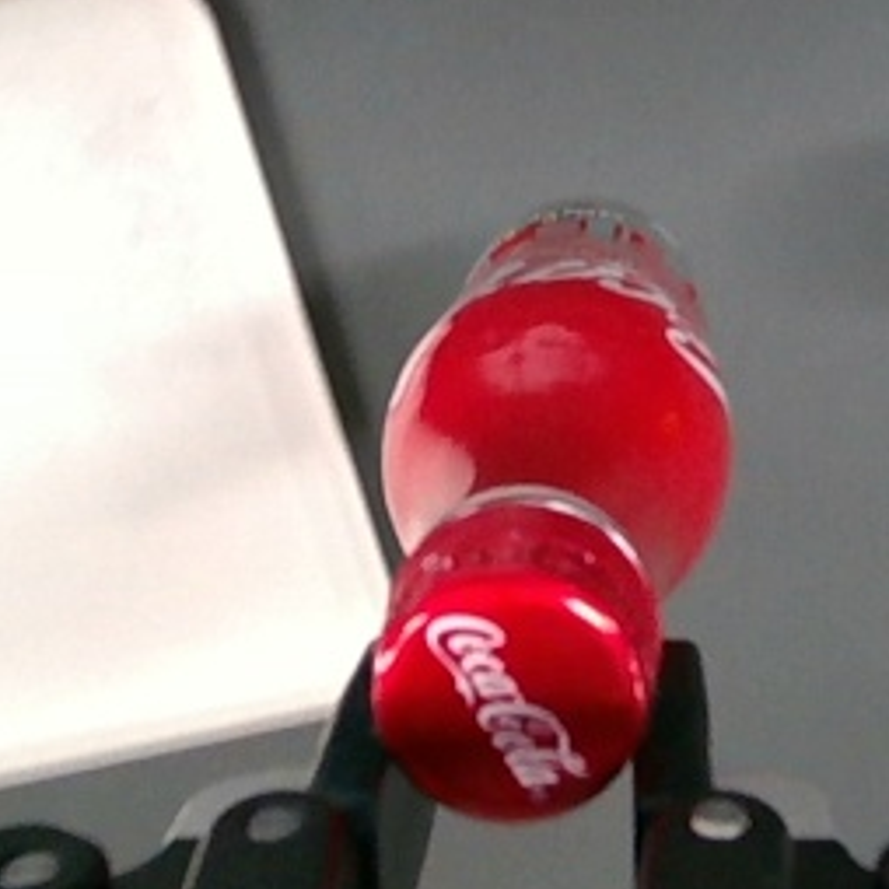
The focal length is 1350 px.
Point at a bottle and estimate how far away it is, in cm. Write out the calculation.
Location: (554, 449)
Endpoints: (391, 506), (716, 516)
Apparent size = sqrt((716 - 391)^2 + (516 - 506)^2) = 325 px
Real size ≈ 4.3 cm
Depth = focal length * real size / apparent size = 1350 * 4.3 / 325 = 17.9 cm
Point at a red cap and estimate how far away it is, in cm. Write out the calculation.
Location: (516, 673)
Endpoints: (518, 491), (518, 817)
Apparent size = 817 - 491 = 326 px
Real size ≈ 3.0 cm
Depth = focal length * real size / apparent size = 1350 * 3.0 / 326 = 12.4 cm
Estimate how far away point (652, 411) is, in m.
0.17
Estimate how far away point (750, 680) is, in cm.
47.6
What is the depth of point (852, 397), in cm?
45.2
